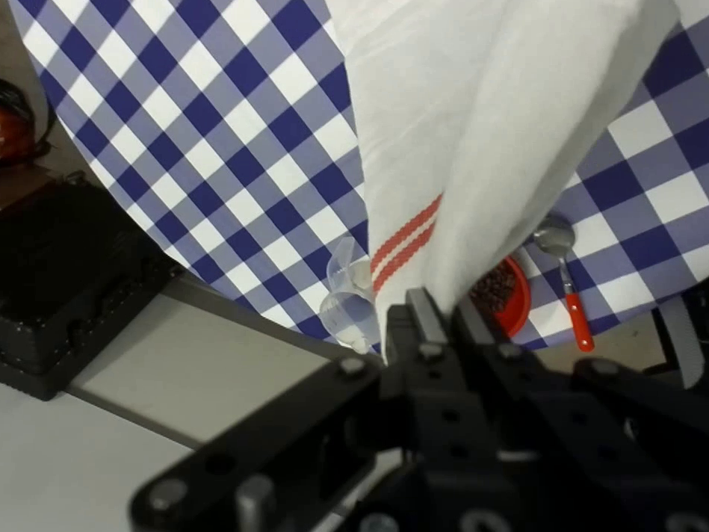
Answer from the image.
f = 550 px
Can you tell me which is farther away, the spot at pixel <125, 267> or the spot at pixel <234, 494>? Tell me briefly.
I'd go with the spot at pixel <125, 267>.
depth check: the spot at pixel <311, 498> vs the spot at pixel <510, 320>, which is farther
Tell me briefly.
Looks like the spot at pixel <510, 320>.
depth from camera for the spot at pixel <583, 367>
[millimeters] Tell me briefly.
Somewhere near 126 mm.
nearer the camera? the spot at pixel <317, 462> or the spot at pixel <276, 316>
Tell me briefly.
That would be the spot at pixel <317, 462>.
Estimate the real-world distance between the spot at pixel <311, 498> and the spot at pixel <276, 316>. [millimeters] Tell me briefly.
It comes to 724 mm.
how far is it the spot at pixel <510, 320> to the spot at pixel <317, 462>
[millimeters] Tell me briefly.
That's roughly 578 mm.
